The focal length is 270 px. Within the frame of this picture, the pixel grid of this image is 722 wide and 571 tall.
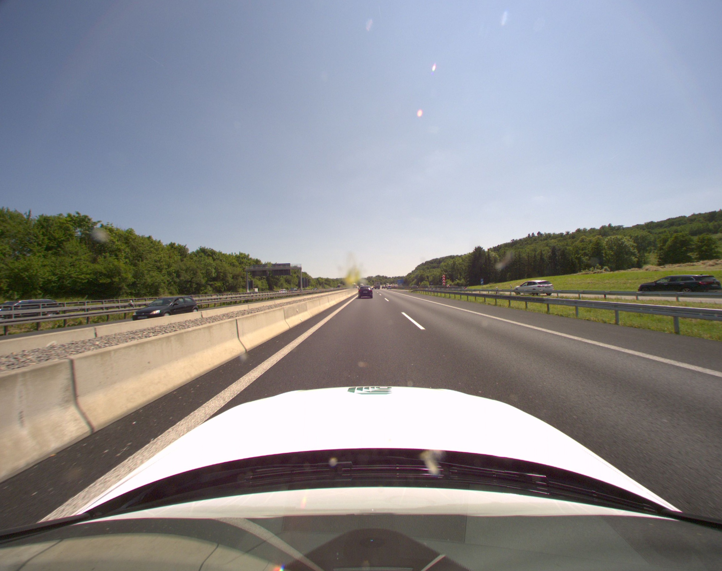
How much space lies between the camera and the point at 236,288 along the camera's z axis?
7987cm

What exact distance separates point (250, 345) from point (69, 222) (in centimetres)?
5412

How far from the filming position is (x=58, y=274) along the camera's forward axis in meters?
35.5

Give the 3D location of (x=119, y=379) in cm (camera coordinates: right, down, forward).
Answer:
(-309, 118, 339)

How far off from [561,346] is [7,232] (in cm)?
5712

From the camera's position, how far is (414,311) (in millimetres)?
15440

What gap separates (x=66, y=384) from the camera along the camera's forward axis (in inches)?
111

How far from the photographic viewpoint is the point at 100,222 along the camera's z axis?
1723 inches

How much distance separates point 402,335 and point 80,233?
56076 millimetres

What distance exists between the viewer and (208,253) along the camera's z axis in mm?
73106

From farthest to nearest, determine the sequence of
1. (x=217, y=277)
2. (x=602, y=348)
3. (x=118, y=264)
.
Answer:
1. (x=217, y=277)
2. (x=118, y=264)
3. (x=602, y=348)

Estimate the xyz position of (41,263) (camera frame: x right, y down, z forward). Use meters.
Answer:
(-40.45, -2.49, 33.67)

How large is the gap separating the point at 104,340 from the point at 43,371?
2967mm

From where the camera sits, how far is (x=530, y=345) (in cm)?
664

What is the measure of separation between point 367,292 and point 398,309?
1466cm

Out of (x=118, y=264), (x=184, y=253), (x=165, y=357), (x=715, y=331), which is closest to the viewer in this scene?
(x=165, y=357)

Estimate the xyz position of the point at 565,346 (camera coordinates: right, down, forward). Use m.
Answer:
(4.77, 1.48, 6.46)

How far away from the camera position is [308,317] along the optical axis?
12.9 meters

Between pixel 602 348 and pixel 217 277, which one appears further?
pixel 217 277

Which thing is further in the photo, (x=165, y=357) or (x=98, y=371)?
(x=165, y=357)

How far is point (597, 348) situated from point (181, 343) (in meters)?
8.53

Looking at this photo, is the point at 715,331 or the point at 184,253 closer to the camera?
the point at 715,331

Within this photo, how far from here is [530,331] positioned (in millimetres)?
8532
